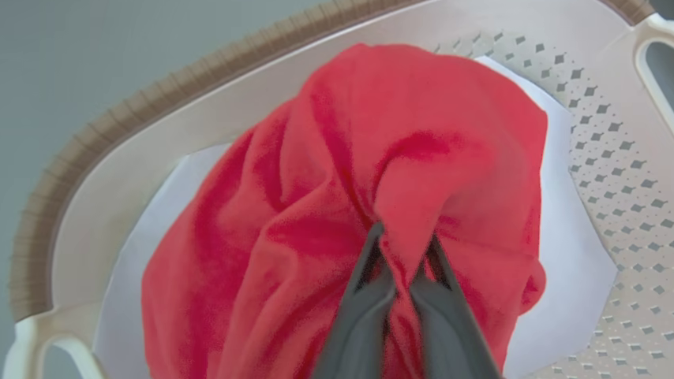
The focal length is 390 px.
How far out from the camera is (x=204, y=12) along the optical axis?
339mm

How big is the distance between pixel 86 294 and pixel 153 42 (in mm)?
233

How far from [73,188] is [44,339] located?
5.9 centimetres

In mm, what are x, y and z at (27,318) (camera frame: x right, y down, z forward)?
(-113, 48, 152)

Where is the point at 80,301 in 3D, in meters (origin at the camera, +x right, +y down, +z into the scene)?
(-0.106, 0.047, 0.172)

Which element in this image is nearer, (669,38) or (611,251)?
(669,38)

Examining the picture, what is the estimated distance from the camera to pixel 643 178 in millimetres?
185

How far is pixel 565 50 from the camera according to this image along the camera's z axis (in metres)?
0.191

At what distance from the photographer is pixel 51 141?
322 millimetres

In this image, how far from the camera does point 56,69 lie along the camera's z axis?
0.333 meters

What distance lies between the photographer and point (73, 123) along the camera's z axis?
1.064 feet

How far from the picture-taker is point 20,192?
31.5 centimetres

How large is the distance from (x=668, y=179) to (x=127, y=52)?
0.386 metres

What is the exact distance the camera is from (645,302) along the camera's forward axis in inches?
7.63

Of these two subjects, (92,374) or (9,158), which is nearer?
(92,374)

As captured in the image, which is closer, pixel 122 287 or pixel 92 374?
pixel 92 374

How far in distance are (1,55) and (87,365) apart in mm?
300

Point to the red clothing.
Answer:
(393, 161)
